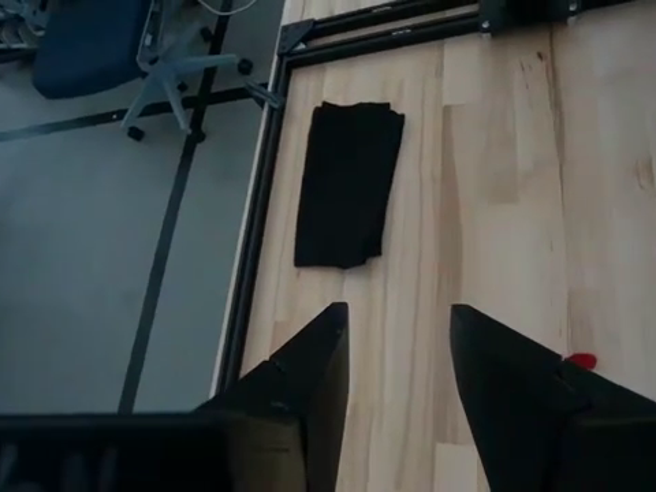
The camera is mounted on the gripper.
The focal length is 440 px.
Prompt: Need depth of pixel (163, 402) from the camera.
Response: About 5.6 feet

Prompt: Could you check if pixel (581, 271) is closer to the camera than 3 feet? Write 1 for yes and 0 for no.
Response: 1

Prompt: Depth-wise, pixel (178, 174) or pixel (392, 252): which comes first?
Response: Pixel (392, 252)

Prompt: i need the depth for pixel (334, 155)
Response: About 2.0 feet

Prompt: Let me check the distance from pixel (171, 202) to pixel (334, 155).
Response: About 5.3 feet

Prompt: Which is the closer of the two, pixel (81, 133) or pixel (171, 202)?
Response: Pixel (171, 202)

